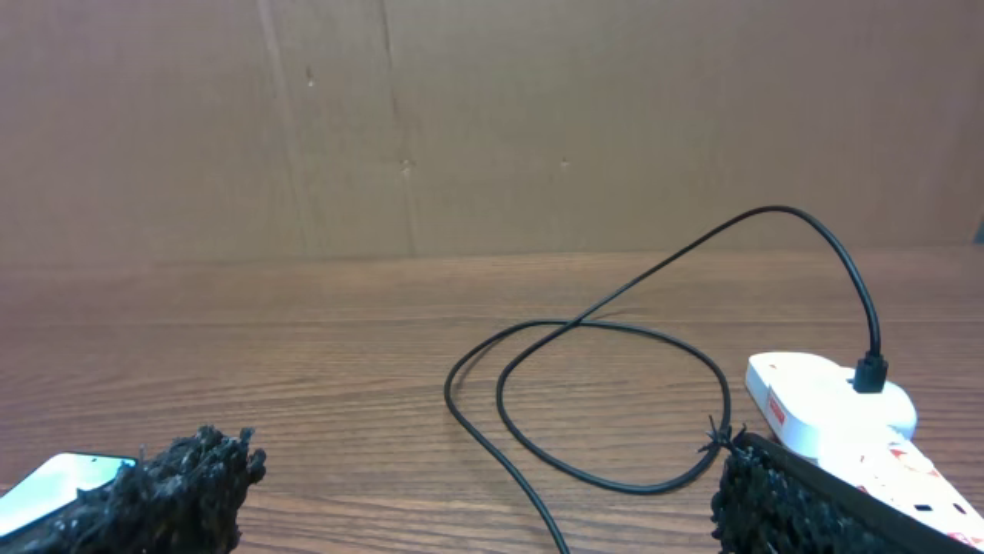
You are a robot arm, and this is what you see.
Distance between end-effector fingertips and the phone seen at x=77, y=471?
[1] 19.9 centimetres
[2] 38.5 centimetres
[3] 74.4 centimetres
2
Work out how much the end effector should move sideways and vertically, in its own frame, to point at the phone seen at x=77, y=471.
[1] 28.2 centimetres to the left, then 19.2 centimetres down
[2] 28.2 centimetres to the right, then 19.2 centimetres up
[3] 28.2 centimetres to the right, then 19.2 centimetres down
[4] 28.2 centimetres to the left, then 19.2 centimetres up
1
